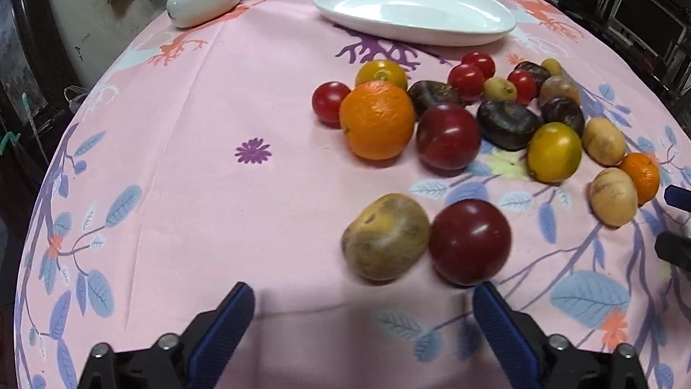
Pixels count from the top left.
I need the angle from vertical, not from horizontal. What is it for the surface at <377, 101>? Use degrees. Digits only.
70
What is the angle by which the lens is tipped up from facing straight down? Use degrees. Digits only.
33
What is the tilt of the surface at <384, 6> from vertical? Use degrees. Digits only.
88
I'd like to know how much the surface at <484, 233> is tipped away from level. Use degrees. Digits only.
18
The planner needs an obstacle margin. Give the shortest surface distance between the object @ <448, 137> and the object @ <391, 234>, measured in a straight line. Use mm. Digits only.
40
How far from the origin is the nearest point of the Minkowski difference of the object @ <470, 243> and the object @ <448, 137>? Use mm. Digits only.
37
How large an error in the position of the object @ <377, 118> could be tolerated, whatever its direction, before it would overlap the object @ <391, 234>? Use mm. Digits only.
38
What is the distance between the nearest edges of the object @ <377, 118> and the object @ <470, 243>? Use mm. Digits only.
48
